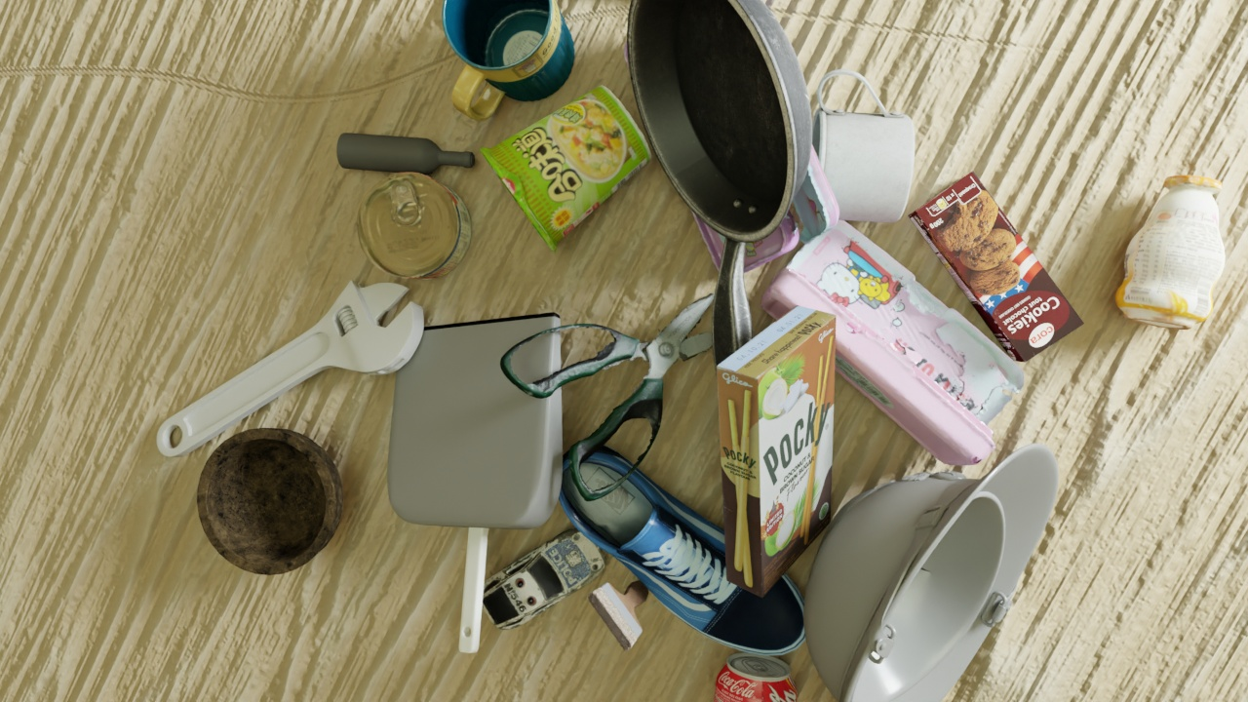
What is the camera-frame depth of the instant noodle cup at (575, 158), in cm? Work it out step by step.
Edges: (516, 202), (632, 116)
Real span parallel to the image plane ≈ 11.4 cm
Apparent span = sqrt((632 - 516)^2 + (202 - 116)^2) = 144 px
Focal length ≈ 890 px
Depth = focal length * real span / apparent span = 890 * 11.4 / 144 = 70.5 cm
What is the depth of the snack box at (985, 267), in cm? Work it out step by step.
Edges: (941, 191), (1051, 344)
Real span parallel to the image plane ≈ 14.5 cm
Apparent span = sqrt((1051 - 941)^2 + (344 - 191)^2) = 188 px
Depth = focal length * real span / apparent span = 890 * 14.5 / 188 = 68.6 cm
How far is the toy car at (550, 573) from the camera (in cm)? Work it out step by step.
Edges: (487, 613), (595, 545)
Real span parallel to the image plane ≈ 10.6 cm
Apparent span = sqrt((595 - 487)^2 + (613 - 545)^2) = 128 px
Depth = focal length * real span / apparent span = 890 * 10.6 / 128 = 73.7 cm
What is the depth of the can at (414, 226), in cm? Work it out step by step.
Edges: (357, 225), (471, 225)
Real span parallel to the image plane ≈ 9.5 cm
Apparent span = 471 - 357 = 114 px
Depth = focal length * real span / apparent span = 890 * 9.5 / 114 = 74.2 cm
